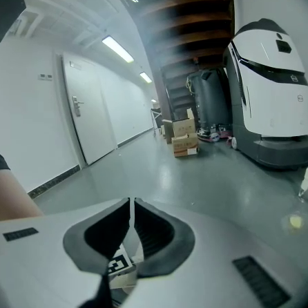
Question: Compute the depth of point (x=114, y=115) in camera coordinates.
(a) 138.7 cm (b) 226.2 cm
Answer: (b)

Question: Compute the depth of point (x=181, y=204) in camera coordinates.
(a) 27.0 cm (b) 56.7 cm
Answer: (b)

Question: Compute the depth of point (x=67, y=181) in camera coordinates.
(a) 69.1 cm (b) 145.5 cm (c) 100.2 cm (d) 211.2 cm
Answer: (c)

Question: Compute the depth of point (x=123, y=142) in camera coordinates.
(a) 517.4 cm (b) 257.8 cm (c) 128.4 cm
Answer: (b)

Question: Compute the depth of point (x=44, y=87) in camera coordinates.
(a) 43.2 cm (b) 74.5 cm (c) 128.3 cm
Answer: (b)

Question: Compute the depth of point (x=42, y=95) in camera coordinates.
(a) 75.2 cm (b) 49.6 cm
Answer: (a)

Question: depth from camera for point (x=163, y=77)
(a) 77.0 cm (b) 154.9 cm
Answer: (b)

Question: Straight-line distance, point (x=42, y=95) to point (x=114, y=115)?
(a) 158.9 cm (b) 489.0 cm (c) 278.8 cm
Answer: (a)

